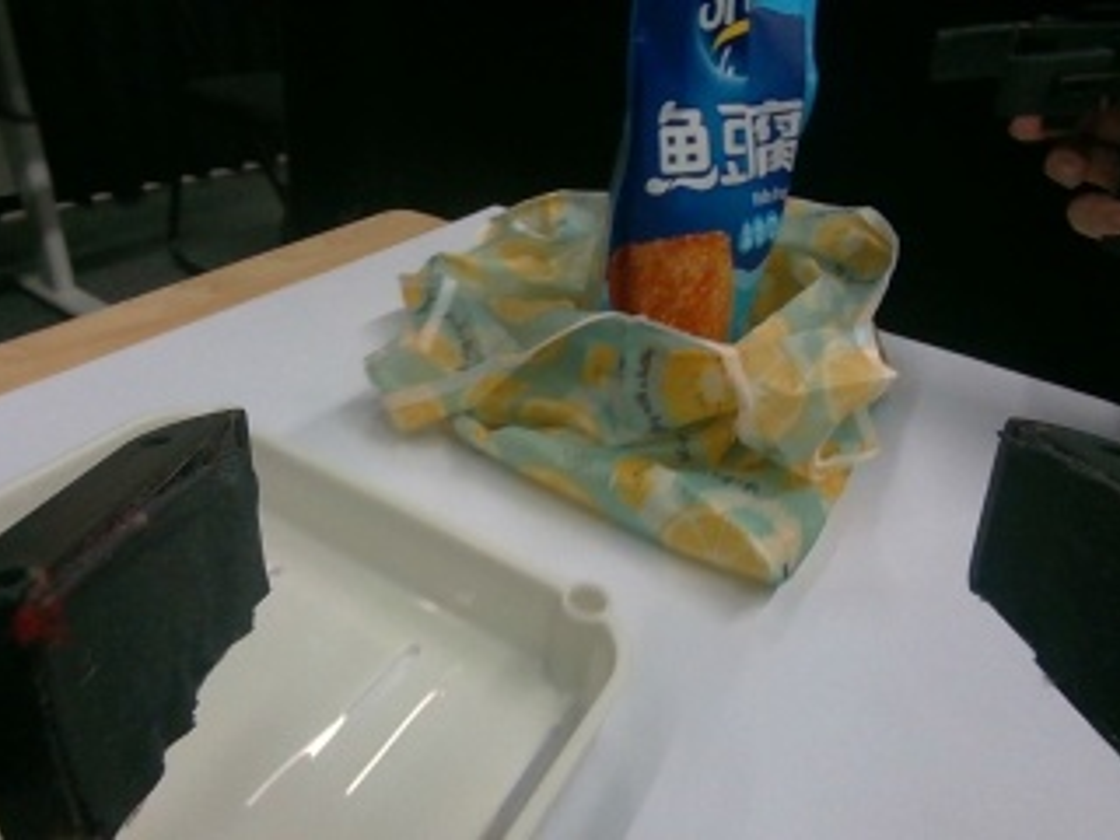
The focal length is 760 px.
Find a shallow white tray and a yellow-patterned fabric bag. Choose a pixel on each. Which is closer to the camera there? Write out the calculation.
Shallow white tray: pixel (400, 712), depth ≈ 24.2 cm
Yellow-patterned fabric bag: pixel (698, 435), depth ≈ 34.6 cm
Compare the depths: 24.2 < 34.6
Answer: shallow white tray
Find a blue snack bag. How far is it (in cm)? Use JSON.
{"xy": [722, 78], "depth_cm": 33.7}
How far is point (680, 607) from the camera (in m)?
0.299
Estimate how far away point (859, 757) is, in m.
0.251
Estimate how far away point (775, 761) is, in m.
0.247
